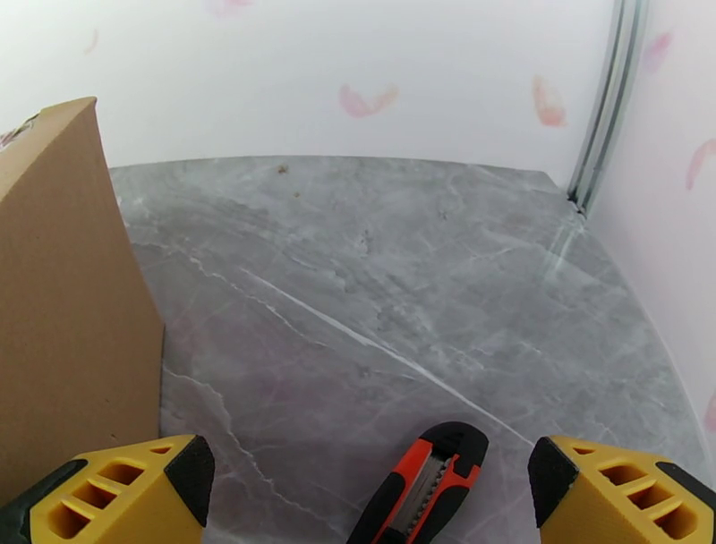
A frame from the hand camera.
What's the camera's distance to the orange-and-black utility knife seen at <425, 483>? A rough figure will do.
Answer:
162 mm
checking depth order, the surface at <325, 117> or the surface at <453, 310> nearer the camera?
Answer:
the surface at <453, 310>
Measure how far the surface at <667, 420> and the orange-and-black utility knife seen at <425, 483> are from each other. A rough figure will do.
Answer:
199 mm
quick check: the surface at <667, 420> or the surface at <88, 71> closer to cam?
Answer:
the surface at <667, 420>
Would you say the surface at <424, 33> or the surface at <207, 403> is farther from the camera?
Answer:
the surface at <424, 33>
